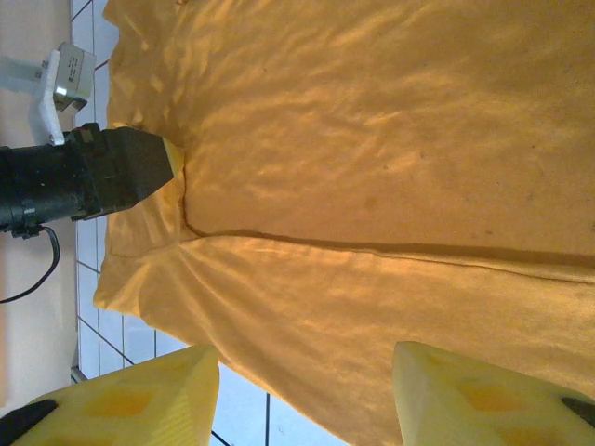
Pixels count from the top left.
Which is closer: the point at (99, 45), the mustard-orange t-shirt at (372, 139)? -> the mustard-orange t-shirt at (372, 139)
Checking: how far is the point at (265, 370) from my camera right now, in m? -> 0.280 meters
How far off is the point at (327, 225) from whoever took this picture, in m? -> 0.234 meters
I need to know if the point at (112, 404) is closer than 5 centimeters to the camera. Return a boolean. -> false
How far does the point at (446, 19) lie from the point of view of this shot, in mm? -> 176 millimeters
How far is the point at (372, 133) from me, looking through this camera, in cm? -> 20.8 centimeters
